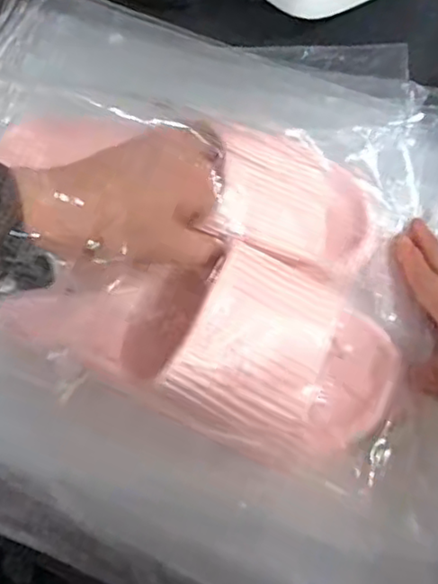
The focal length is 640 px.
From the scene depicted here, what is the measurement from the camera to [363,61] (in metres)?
0.487

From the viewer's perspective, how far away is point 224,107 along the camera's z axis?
494 millimetres

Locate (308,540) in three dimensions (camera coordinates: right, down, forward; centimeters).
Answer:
(5.0, 13.0, 37.4)

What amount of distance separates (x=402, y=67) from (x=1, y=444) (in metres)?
0.388

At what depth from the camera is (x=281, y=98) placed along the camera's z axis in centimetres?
49.3

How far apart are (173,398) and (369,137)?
0.253 metres

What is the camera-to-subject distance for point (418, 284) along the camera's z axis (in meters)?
0.434

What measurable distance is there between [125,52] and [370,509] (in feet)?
1.248

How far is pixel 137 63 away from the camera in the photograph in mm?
508

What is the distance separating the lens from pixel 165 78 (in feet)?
1.649

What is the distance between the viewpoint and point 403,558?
36.3cm

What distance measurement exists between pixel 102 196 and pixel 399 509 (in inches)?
9.26

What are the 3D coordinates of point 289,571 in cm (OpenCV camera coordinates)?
(3.9, 14.6, 37.4)

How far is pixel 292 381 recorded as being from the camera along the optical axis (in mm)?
374

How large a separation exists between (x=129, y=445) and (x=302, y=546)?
10.8 cm

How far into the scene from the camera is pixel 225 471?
1.228 feet

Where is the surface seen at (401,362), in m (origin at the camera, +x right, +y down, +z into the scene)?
(0.117, 0.042, 0.417)

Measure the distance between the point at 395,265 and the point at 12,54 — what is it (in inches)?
13.68
